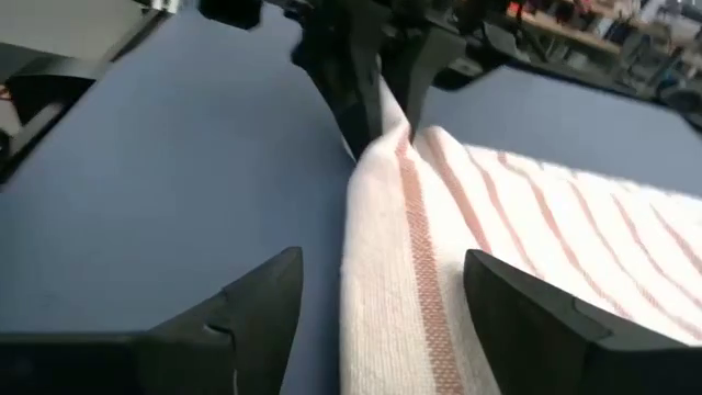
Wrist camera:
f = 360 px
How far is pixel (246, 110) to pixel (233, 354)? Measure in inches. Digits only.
7

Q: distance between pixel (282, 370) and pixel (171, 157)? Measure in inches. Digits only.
5

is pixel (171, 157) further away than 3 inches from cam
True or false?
True

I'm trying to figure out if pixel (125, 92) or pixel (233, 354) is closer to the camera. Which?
pixel (233, 354)

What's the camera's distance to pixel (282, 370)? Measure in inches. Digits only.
3

